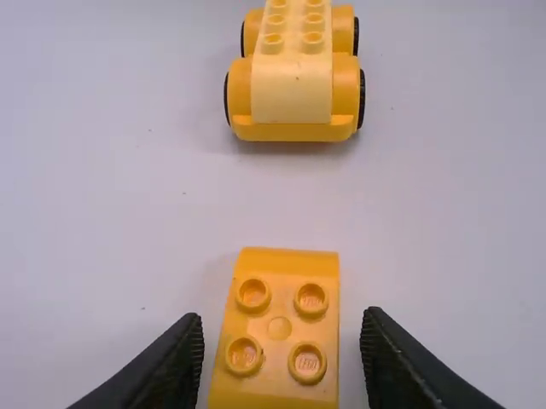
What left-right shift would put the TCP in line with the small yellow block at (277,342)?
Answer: 0.1cm left.
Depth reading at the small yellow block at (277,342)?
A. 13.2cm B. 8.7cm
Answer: B
